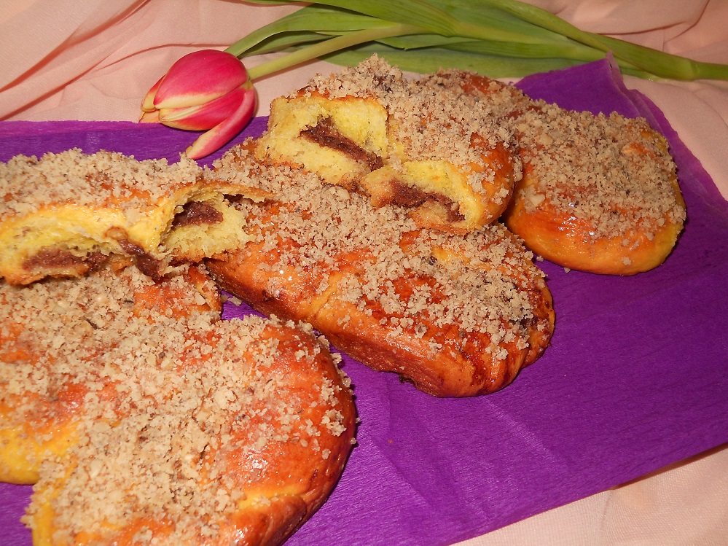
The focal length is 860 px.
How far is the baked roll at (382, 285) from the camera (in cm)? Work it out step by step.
Endpoints: (214, 176), (546, 288)
Actual span ≈ 15.1 cm
Span in the image = √((546 − 214)² + (288 − 176)²) = 350 px
Distance from the camera = focal length × actual span / span in the image = 860 × 15.1 / 350 = 37.1 cm
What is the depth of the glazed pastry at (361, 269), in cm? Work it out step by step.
Endpoints: (214, 175), (549, 289)
Actual span ≈ 15.2 cm
Span in the image = √((549 − 214)² + (289 − 175)²) = 354 px
Distance from the camera = focal length × actual span / span in the image = 860 × 15.2 / 354 = 36.9 cm
